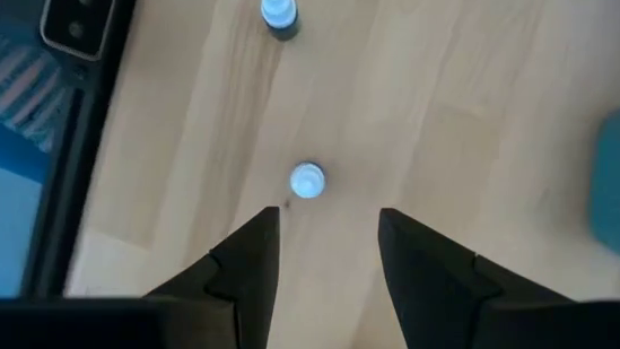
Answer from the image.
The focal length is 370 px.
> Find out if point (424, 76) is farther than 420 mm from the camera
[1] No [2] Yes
1
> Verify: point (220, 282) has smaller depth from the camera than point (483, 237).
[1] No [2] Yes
2
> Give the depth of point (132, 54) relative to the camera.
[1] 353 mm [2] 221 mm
2
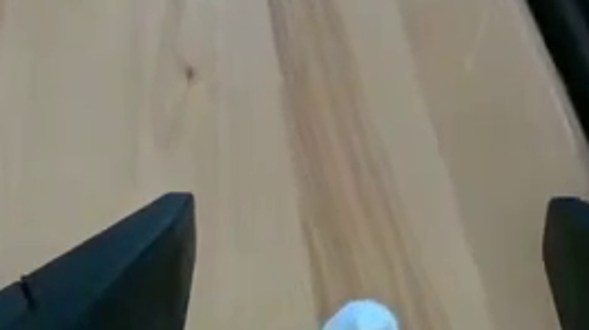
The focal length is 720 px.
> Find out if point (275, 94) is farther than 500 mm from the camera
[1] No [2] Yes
1
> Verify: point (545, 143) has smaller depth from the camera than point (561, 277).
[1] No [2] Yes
1
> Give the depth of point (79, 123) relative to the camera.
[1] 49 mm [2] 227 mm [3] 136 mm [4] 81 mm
2
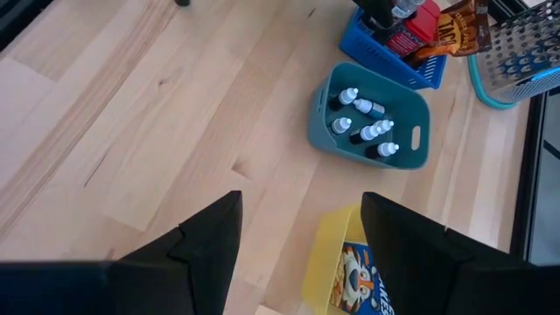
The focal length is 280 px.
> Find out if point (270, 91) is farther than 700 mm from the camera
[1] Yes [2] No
2
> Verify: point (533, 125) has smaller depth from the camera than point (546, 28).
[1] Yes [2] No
2
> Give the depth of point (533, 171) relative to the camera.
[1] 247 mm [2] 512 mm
2
